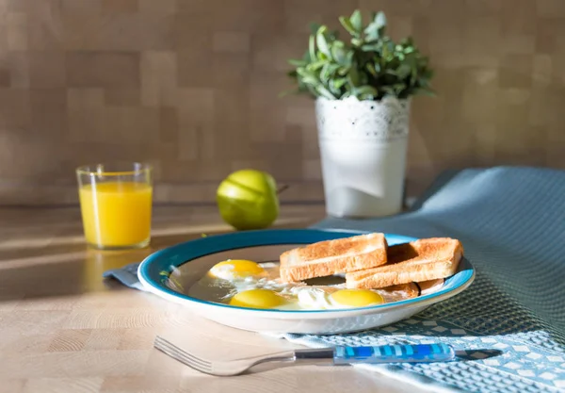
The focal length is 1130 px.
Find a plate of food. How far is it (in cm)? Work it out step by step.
Pixel: (307, 277)
Edges: (140, 280), (474, 277)
Apparent size = sqrt((474 - 140)^2 + (280 - 277)^2) = 334 px
True size: about 25.6 cm
Distance = focal length * true size / apparent size = 1130 * 25.6 / 334 = 86.6 cm
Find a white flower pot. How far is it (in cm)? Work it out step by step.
Pixel: (363, 155)
Edges: (362, 101), (364, 217)
Apparent size = sqrt((364 - 362)^2 + (217 - 101)^2) = 116 px
True size: about 12.8 cm
Distance = focal length * true size / apparent size = 1130 * 12.8 / 116 = 124.7 cm
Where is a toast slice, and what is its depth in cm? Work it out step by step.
Pixel: (411, 264)
Edges: (346, 284), (462, 249)
Apparent size = sqrt((462 - 346)^2 + (284 - 249)^2) = 121 px
True size: about 9.2 cm
Distance = focal length * true size / apparent size = 1130 * 9.2 / 121 = 85.9 cm
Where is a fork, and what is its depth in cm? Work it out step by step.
Pixel: (314, 355)
Edges: (159, 350), (453, 352)
Apparent size = sqrt((453 - 159)^2 + (352 - 350)^2) = 294 px
True size: about 19.4 cm
Distance = focal length * true size / apparent size = 1130 * 19.4 / 294 = 74.6 cm
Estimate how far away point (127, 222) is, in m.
1.10
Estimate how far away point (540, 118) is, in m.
1.43
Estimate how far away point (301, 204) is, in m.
1.41
